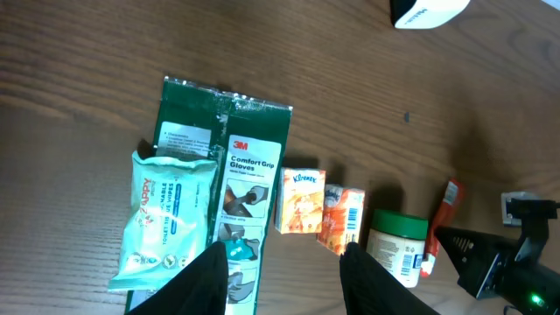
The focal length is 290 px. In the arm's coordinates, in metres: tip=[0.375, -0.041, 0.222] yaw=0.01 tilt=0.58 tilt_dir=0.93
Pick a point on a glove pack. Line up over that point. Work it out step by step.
Glove pack: pixel (249, 174)
Going straight down, the gripper lands at: (206, 191)
Error right in the picture: about 0.047 m
Error up in the picture: about 0.016 m
Picture right, in the arm's axes = (cos(yaw), sin(yaw)) = (cos(0.01), sin(0.01)) = (1.000, 0.010)
Picture up, in the arm's axes = (-sin(yaw), cos(yaw)) = (-0.010, 1.000)
Move = error right * picture right + error up * picture up = 0.047 * (1.000, 0.010) + 0.016 * (-0.010, 1.000) = (0.047, 0.016) m
Target = tip + move = (0.375, -0.041) + (0.047, 0.016) = (0.422, -0.025) m
Distance to move = sqrt(0.047^2 + 0.016^2) = 0.050 m
Lined up to begin with (within 0.02 m)? 0.050 >= 0.02, so no
